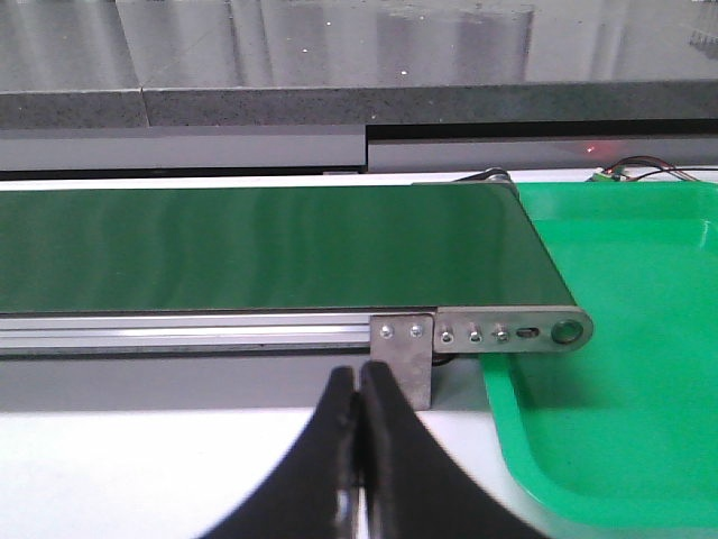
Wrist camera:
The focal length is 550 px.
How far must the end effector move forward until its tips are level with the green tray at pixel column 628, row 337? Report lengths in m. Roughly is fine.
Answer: 0.23m
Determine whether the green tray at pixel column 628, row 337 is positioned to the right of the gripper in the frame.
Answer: yes
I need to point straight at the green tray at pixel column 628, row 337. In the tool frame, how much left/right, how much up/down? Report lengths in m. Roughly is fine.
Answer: right: 0.18m; down: 0.11m
